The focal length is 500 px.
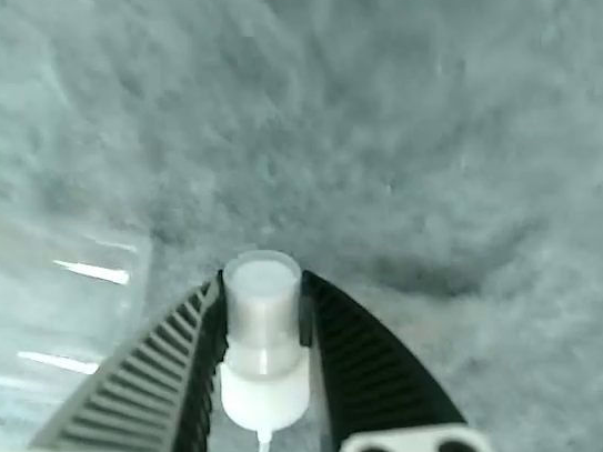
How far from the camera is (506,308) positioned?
0.142 meters

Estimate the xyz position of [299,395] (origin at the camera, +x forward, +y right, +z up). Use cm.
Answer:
(13.9, -0.1, -4.7)

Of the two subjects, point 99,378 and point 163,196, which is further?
point 163,196

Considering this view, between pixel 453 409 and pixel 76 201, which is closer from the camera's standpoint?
pixel 453 409

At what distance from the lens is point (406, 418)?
8.4 centimetres

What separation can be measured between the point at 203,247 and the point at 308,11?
6.4 centimetres

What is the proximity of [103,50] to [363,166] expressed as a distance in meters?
0.067

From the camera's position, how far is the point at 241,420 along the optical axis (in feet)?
0.453

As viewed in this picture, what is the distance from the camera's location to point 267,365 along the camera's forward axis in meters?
0.130

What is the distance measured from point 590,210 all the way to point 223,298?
0.317 ft

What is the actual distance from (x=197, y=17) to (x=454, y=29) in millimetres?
58

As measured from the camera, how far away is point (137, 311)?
14.3 centimetres

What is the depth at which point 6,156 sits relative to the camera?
0.413ft

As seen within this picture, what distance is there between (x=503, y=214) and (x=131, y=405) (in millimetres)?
99

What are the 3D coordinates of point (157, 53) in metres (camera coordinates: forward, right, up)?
(0.116, -0.033, 0.040)

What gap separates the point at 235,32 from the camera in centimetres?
11.4

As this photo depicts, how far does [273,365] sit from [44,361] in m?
0.073

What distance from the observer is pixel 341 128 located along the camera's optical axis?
123 millimetres

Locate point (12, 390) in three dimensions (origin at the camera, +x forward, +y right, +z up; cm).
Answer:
(15.4, -9.0, -5.1)

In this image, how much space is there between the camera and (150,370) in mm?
96

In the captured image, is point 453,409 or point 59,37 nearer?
point 453,409
